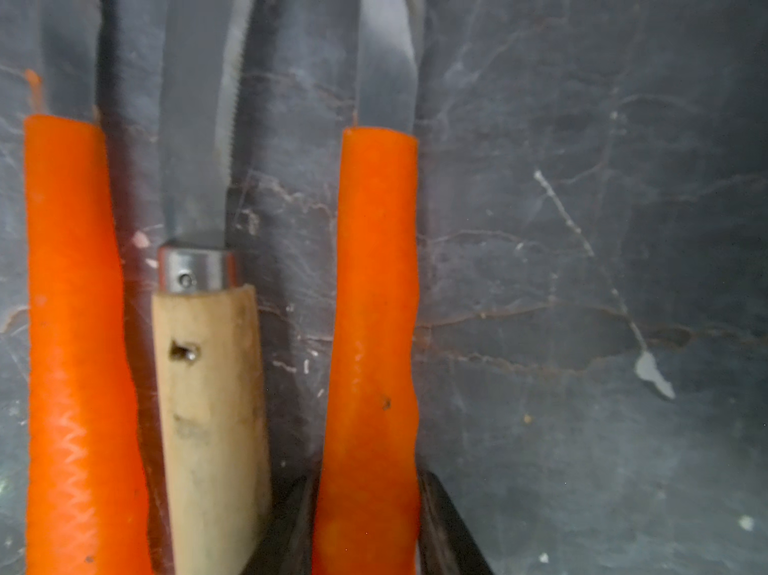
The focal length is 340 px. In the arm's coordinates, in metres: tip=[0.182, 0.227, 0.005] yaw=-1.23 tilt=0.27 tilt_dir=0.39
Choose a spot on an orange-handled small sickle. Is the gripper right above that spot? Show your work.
Orange-handled small sickle: pixel (88, 558)
Going straight down, the gripper lands at: (369, 493)
Error right in the picture: about -0.066 m
Error up in the picture: about -0.004 m
Picture right, in the arm's axes = (cos(yaw), sin(yaw)) = (cos(-1.23), sin(-1.23)) = (0.334, -0.942)
Picture up, in the arm's axes = (-sin(yaw), cos(yaw)) = (0.942, 0.334)
Move = error right * picture right + error up * picture up = -0.066 * (0.334, -0.942) + (-0.004) * (0.942, 0.334) = (-0.026, 0.061) m
Goal = tip + move = (0.182, 0.227) + (-0.026, 0.061) = (0.156, 0.288) m
Length of the move = sqrt((-0.026)^2 + 0.061^2) = 0.066 m
Lined up (within 0.02 m)? 0.066 >= 0.02, so no
